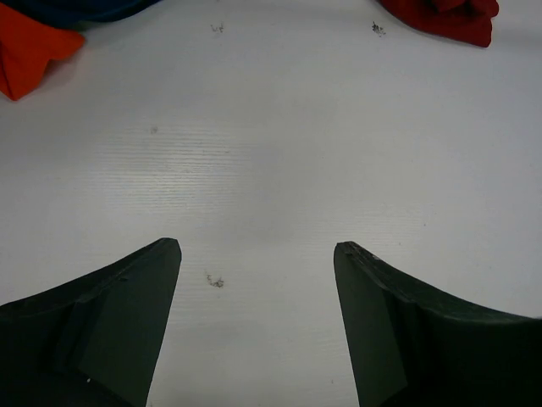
### Identify the one closer to the camera: the spot at pixel (x=511, y=32) or the spot at pixel (x=268, y=307).
spot at pixel (x=268, y=307)

### Camera distance of the spot at pixel (x=238, y=225), in metres? Just the number.
0.325

### Find the depth of the spot at pixel (x=236, y=191). (in metres) Just the number.
0.331

### Determine whether the spot at pixel (x=467, y=287) is positioned at a distance of less than 0.5 m from the camera. (Y/N)
Y

### If I'm looking through this camera, how far away is the spot at pixel (x=289, y=199), in metres? Just the number.
0.340

### Say the depth of the spot at pixel (x=37, y=153). (in metres) Just the number.
0.301

### Estimate, in the real 3D scene, the distance from the spot at pixel (x=289, y=199) to the spot at pixel (x=268, y=307). (in metres) Just the number.
0.108

